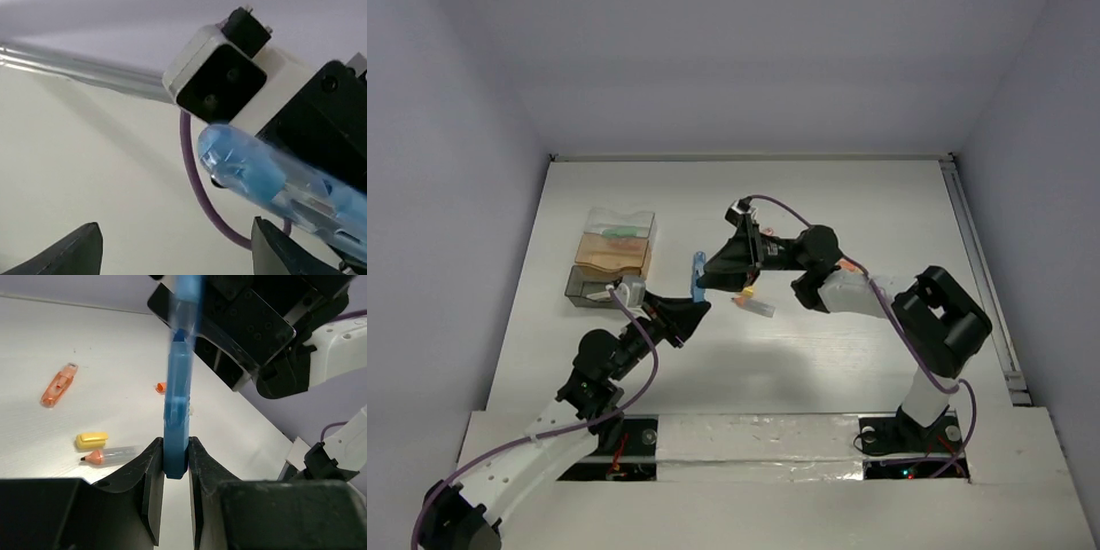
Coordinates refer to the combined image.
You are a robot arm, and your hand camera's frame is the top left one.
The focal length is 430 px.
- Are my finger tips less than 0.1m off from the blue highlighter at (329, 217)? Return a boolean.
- True
